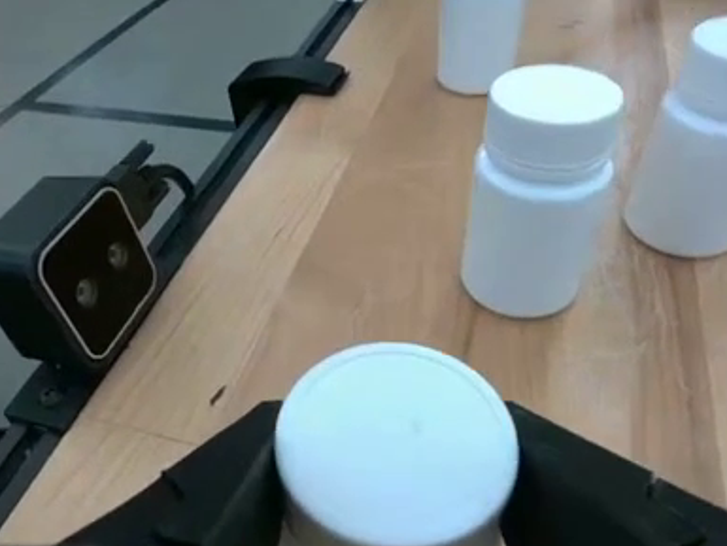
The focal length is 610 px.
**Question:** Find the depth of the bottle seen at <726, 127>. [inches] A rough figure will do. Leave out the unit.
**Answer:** 7

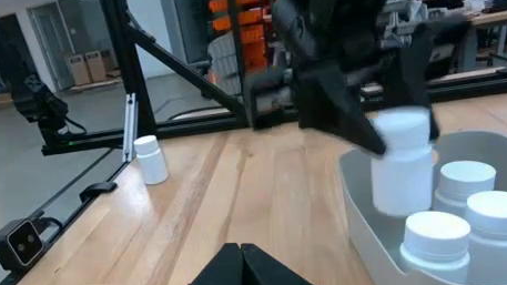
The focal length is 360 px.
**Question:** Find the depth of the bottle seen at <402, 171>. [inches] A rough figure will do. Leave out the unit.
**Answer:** 10

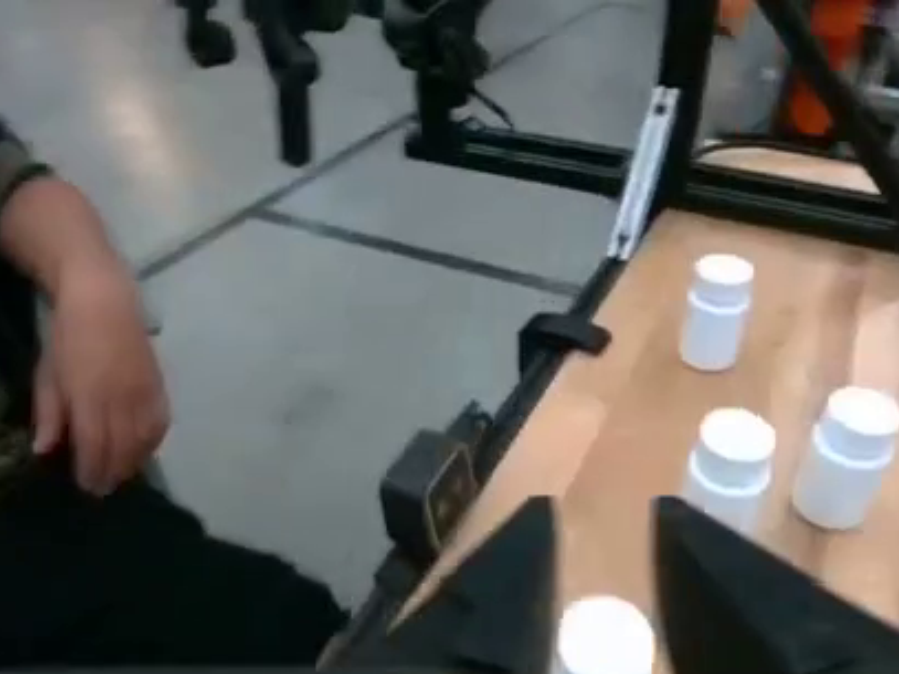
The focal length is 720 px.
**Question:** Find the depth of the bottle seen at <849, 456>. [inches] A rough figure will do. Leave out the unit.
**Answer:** 14

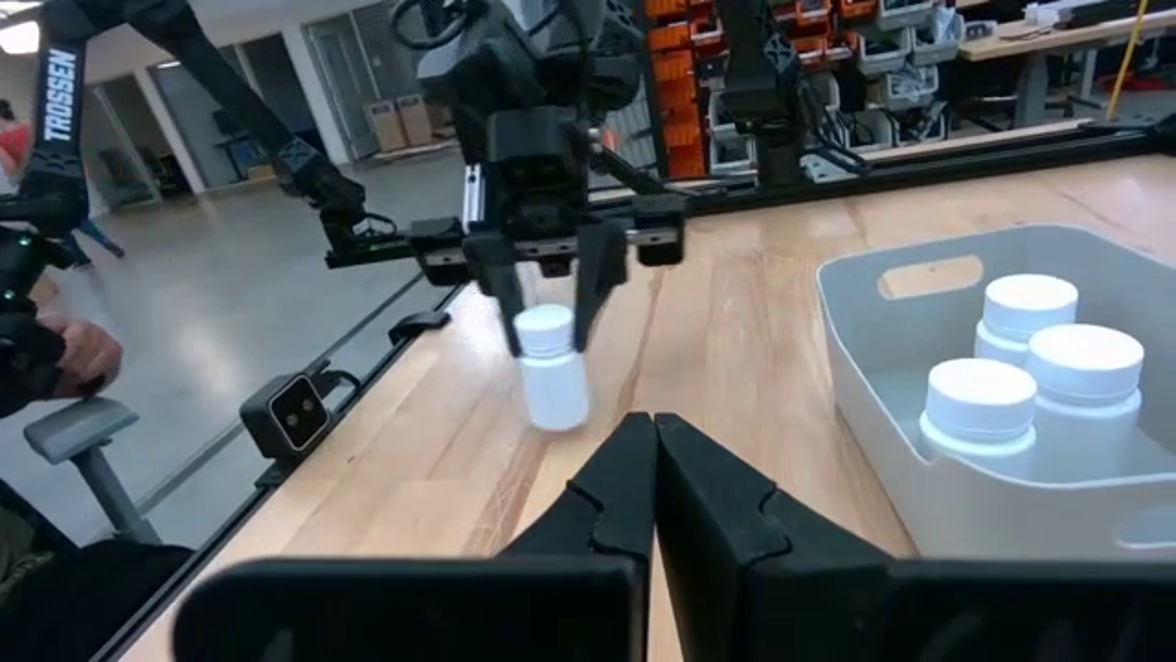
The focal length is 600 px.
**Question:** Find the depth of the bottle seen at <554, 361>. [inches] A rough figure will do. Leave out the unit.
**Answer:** 14

